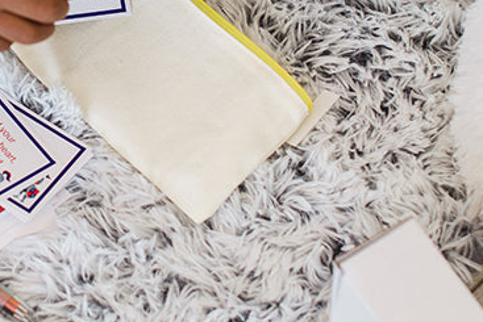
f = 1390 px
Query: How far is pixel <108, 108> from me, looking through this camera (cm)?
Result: 102.6 cm.
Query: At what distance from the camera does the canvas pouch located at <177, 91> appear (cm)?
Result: 102.9 cm.
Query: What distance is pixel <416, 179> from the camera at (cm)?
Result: 100.7 cm.
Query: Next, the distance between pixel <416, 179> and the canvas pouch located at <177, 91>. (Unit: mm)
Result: 186 mm.
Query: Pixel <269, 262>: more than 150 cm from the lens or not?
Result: Nope.
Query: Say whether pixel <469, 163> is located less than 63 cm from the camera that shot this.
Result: Nope.
